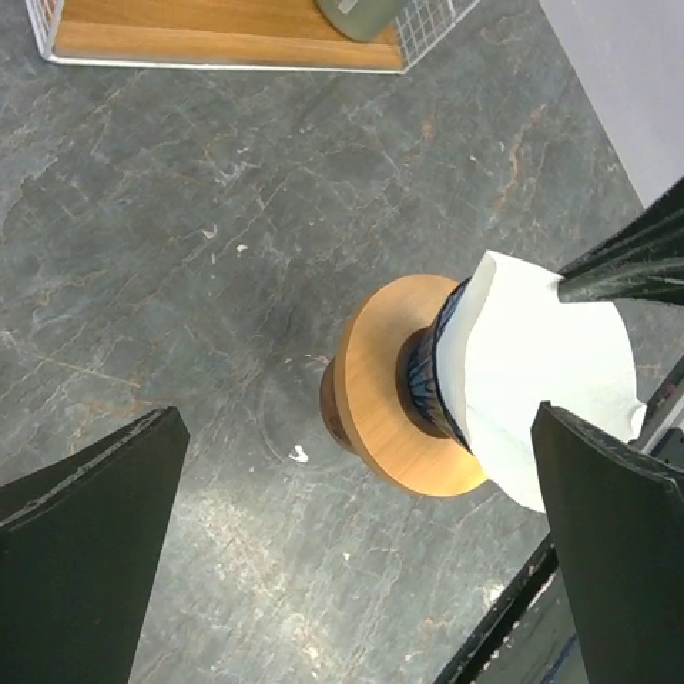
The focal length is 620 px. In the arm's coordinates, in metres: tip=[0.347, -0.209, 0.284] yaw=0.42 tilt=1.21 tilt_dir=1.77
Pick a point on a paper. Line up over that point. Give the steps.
Paper: pixel (533, 349)
Spot straight below the gripper: (132, 475)
Gap right in the image ≈ 0.110 m
Gap up in the image ≈ 0.043 m
Image right, in the arm's axes = (cos(yaw), sin(yaw)) = (cos(0.42), sin(0.42)) = (0.913, 0.408)
Image up, in the arm's axes = (-sin(yaw), cos(yaw)) = (-0.408, 0.913)
Move = gap right * image right + gap up * image up = 0.110 * (0.913, 0.408) + 0.043 * (-0.408, 0.913) = (0.083, 0.084) m
Target = tip + move = (0.347, -0.209) + (0.083, 0.084) = (0.430, -0.125) m
Distance to move = sqrt(0.083^2 + 0.084^2) = 0.118 m
Lined up to begin with (within 0.02 m)? 0.118 >= 0.02, so no
